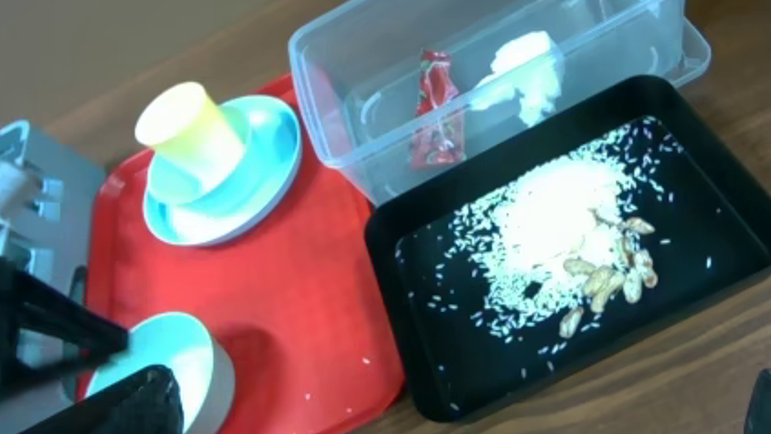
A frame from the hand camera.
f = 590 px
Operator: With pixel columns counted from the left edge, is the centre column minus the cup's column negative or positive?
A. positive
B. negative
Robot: A. positive
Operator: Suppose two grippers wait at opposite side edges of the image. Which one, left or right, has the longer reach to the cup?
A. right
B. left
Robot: A. right
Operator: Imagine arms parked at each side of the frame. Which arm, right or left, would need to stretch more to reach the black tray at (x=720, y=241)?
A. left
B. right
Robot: A. left
